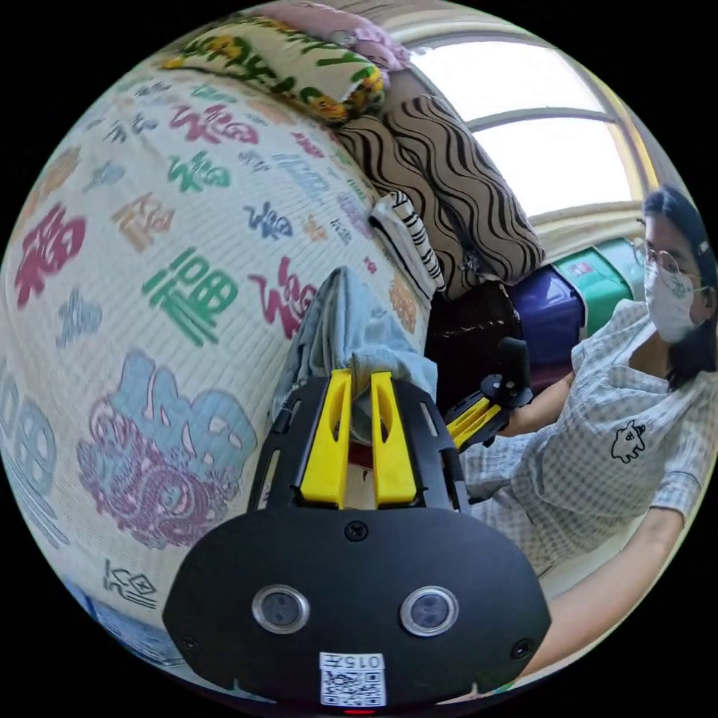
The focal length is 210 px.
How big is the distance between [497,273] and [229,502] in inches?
50.44

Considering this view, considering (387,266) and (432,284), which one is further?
(432,284)

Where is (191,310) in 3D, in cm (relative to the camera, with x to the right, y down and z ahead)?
(-18.2, -5.9, 17.4)

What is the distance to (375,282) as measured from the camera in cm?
50.0

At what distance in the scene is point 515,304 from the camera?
822mm

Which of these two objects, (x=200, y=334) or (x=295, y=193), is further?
(x=295, y=193)

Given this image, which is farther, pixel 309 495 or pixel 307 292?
pixel 307 292

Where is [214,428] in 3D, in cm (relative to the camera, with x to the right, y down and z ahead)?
(-15.0, 6.3, 17.7)

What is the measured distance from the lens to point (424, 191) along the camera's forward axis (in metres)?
0.72

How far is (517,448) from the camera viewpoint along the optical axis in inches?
17.52

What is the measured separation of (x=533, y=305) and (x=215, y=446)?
1.16 metres

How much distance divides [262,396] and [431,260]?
690 mm

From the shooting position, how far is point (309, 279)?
0.32 m

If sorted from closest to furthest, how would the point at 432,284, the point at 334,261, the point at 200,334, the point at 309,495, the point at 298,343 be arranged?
the point at 309,495 < the point at 200,334 < the point at 298,343 < the point at 334,261 < the point at 432,284

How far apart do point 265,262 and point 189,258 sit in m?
0.11

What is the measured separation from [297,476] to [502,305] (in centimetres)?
103.2

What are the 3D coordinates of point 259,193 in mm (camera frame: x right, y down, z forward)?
(-171, -288, 252)

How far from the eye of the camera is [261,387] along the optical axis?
23.1 centimetres

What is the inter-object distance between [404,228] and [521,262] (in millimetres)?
717

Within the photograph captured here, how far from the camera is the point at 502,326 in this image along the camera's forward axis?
767 millimetres

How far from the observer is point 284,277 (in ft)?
0.92

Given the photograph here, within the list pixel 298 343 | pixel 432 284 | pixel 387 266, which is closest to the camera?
pixel 298 343

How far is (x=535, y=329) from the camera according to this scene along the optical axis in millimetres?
756
